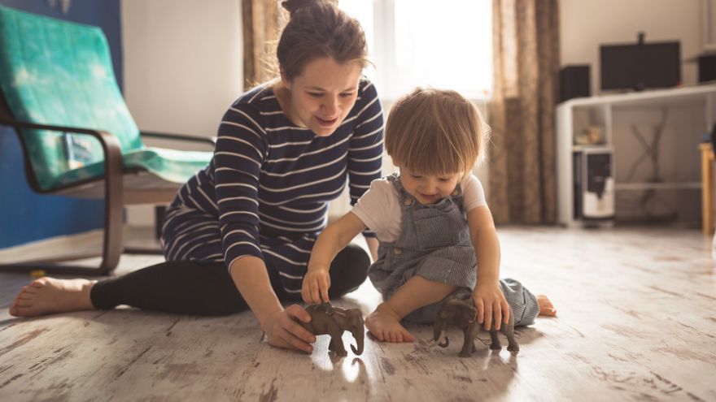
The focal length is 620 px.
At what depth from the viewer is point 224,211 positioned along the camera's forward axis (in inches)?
44.5

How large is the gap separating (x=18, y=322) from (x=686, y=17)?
13.7 feet

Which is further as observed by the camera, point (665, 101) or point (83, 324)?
point (665, 101)

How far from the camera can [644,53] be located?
3.81 metres

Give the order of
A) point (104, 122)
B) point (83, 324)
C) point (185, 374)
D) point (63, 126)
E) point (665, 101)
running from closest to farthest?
point (185, 374)
point (83, 324)
point (63, 126)
point (104, 122)
point (665, 101)

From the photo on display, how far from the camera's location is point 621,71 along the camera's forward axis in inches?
151

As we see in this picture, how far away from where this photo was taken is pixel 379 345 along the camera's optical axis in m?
1.02

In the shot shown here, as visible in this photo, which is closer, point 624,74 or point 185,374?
point 185,374

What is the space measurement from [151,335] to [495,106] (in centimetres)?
314

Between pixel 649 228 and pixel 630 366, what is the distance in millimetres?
2990

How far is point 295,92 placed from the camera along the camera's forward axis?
1188 mm

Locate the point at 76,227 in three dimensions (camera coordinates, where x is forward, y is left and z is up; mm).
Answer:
(3174, 1446, -138)

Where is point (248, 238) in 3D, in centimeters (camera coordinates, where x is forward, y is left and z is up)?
(108, 19, -7)

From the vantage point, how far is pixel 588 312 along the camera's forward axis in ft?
4.15

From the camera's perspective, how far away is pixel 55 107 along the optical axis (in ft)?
7.49

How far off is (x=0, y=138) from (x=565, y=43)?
3260 millimetres

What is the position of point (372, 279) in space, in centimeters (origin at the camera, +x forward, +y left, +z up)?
(126, -3, -16)

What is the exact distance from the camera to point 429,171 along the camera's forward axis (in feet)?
3.43

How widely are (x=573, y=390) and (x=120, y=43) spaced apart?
3.63 meters

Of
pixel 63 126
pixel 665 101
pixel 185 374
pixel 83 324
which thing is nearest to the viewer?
pixel 185 374

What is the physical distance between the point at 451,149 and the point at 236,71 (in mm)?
3030

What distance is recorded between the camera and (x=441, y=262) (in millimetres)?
1088
